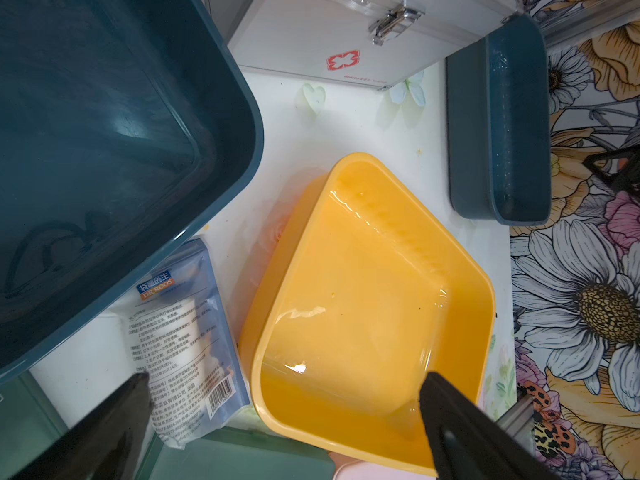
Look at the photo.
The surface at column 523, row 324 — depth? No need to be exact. It's roughly 73 centimeters from the lens.
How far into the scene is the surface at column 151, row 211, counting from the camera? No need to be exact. 22 centimeters from the camera.
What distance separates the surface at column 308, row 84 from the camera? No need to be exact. 33 centimeters.
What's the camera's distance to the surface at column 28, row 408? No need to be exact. Close to 16 centimeters.
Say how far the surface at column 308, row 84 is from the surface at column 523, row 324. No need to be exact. Somewhere around 73 centimeters.
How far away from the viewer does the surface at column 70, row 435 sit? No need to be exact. 6 centimeters, roughly.
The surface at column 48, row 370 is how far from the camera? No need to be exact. Depth: 18 centimeters.
